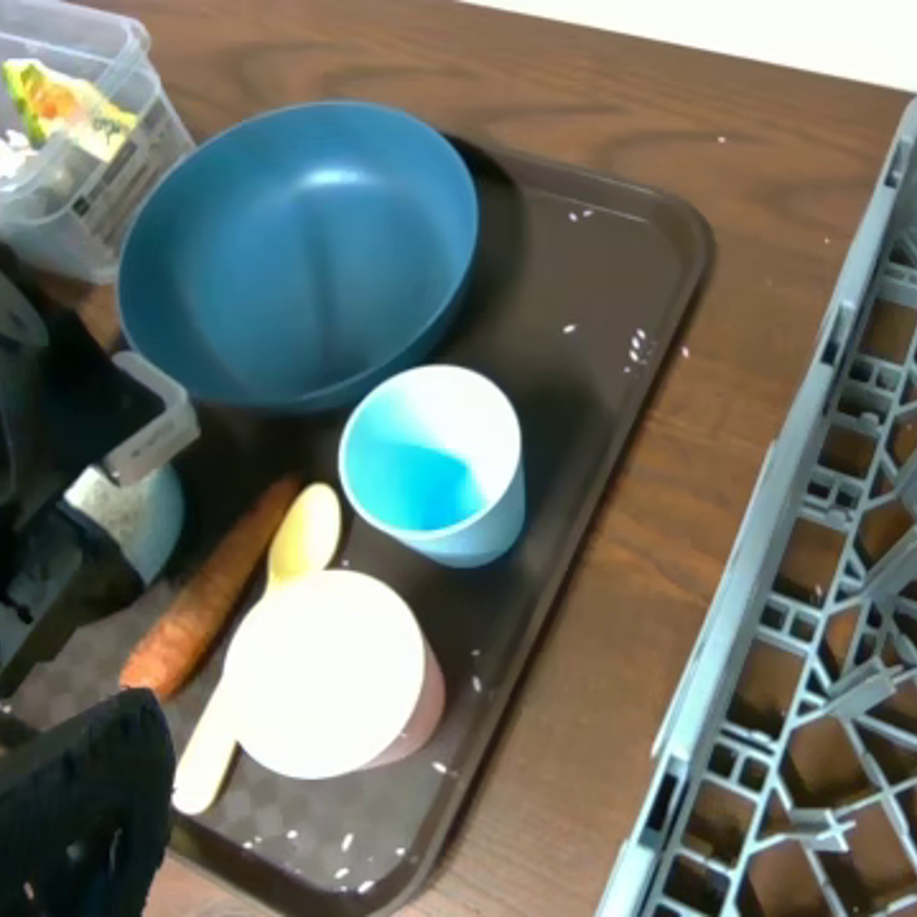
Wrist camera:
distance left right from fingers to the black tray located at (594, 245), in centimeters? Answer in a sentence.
Seen from the wrist camera, the black tray located at (594, 245) is offset from the fingertips by 1.7 centimeters right.
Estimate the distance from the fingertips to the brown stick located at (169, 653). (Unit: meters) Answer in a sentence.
The brown stick located at (169, 653) sits 0.342 meters from the gripper's fingertips.
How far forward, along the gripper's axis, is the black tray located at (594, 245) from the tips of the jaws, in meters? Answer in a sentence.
Measured along the approach axis, the fingertips are short of the black tray located at (594, 245) by 0.412 meters.
